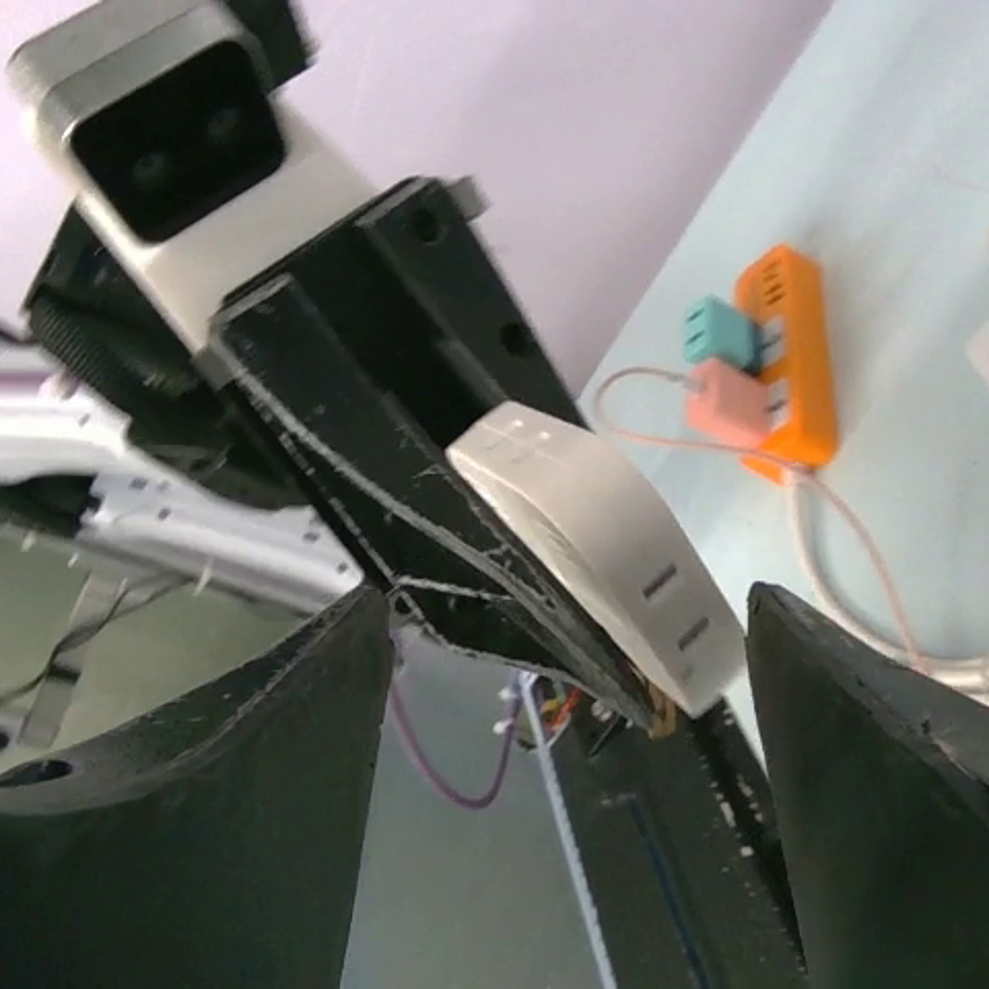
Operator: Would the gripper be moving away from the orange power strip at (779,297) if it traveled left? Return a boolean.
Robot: True
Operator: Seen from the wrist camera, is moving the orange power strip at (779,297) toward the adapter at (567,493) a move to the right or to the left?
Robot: left
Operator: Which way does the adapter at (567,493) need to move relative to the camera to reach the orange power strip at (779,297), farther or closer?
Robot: farther
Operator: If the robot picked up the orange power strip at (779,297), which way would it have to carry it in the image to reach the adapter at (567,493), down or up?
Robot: down
